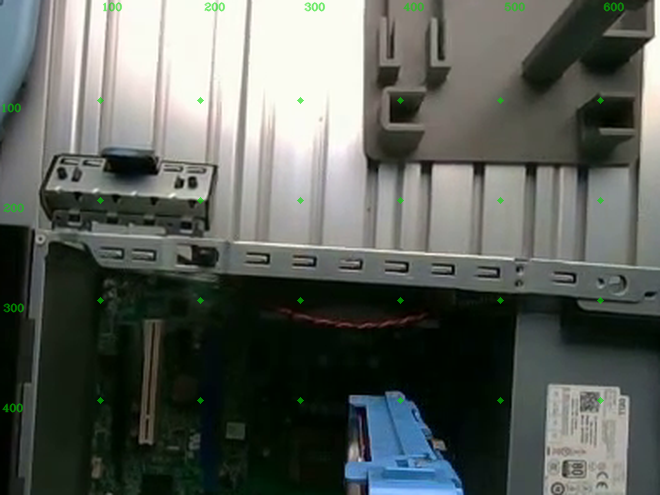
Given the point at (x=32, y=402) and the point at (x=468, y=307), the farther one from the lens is the point at (x=468, y=307).
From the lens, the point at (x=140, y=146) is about 497 millimetres away.
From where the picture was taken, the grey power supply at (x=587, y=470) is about 319 millimetres away.
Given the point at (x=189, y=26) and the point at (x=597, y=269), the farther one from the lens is the point at (x=189, y=26).
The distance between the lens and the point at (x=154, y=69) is 504 millimetres.
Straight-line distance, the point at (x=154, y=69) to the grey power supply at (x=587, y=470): 401 millimetres.
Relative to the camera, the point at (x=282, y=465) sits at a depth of 453 millimetres.
